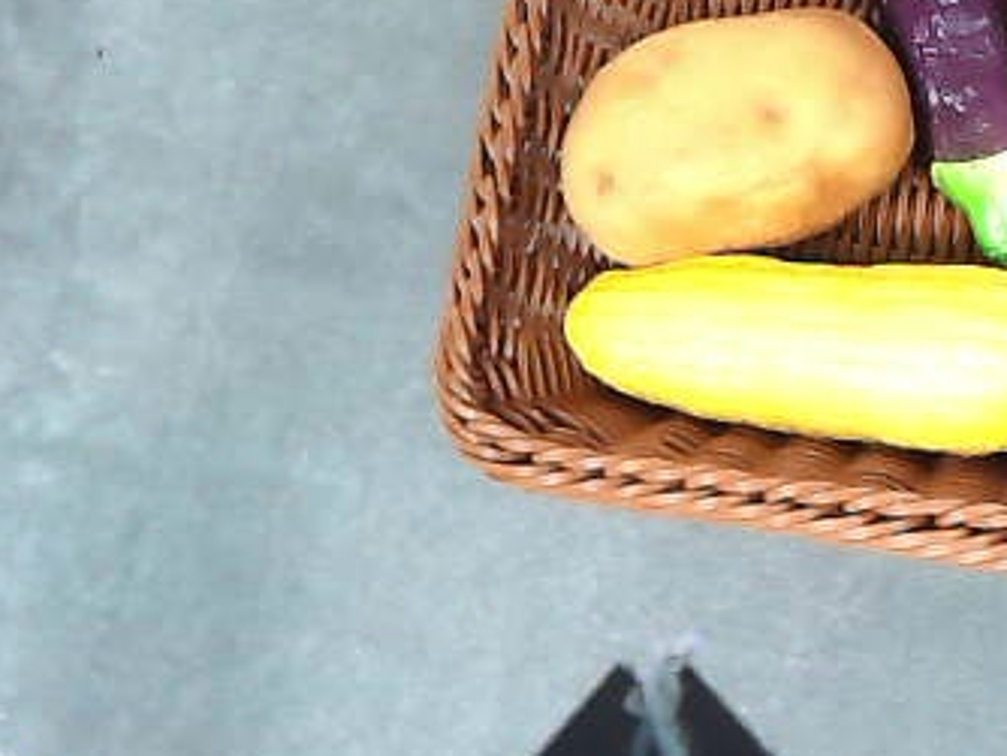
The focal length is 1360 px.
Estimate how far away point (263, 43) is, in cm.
47.6
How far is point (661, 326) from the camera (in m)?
0.35
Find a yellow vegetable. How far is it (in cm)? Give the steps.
Pixel: (942, 359)
Edges: (819, 436), (826, 267)
Size in pixels = √((826 − 819)² + (436 − 267)²) = 169 px
True size ≈ 4.2 cm
Depth = focal length × true size ÷ size in pixels = 1360 × 4.2 ÷ 169 = 33.8 cm
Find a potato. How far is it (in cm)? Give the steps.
Pixel: (737, 134)
Edges: (562, 159), (908, 107)
Size in pixels = √((908 − 562)² + (159 − 107)²) = 350 px
True size ≈ 8.8 cm
Depth = focal length × true size ÷ size in pixels = 1360 × 8.8 ÷ 350 = 34.2 cm
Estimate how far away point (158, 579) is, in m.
0.46
